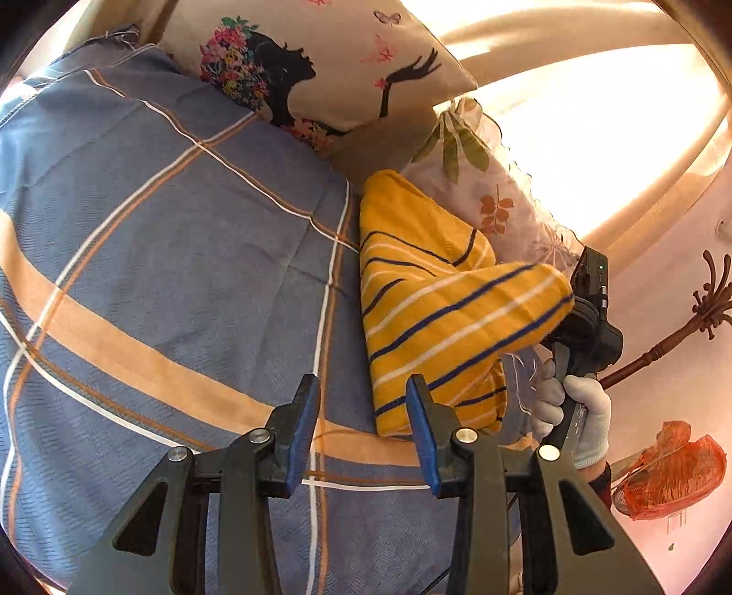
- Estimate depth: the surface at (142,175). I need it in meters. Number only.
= 0.153
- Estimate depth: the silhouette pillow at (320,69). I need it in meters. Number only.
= 0.229
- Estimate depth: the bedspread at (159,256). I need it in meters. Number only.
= 0.147
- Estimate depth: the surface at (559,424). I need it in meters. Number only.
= 0.199
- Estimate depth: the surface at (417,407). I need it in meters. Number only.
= 0.094
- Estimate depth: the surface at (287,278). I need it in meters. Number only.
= 0.219
